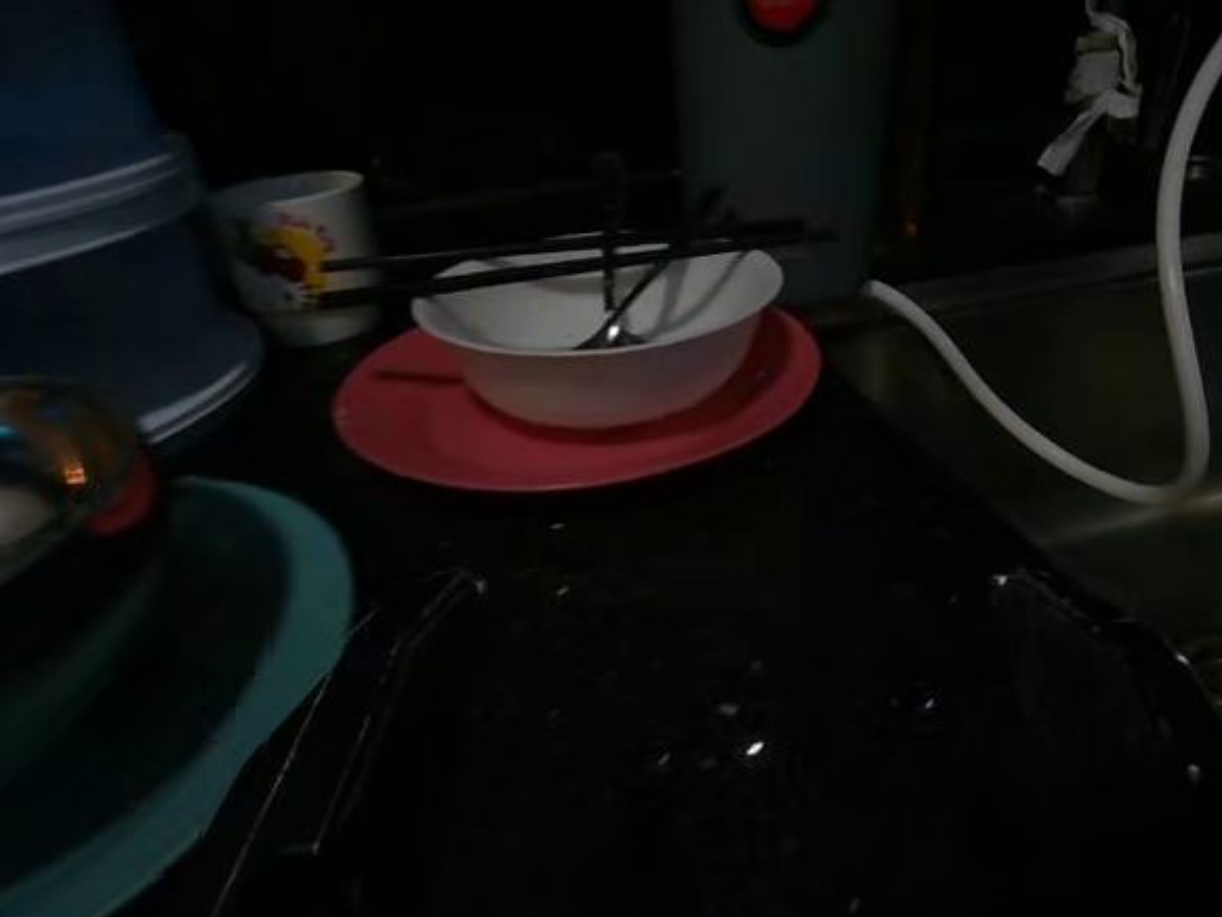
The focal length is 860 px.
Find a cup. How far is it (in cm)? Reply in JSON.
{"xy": [282, 226], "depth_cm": 45.3}
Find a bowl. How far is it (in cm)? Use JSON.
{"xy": [688, 306], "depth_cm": 41.2}
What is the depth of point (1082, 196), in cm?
61.8
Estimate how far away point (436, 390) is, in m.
0.409
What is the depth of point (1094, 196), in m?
0.622
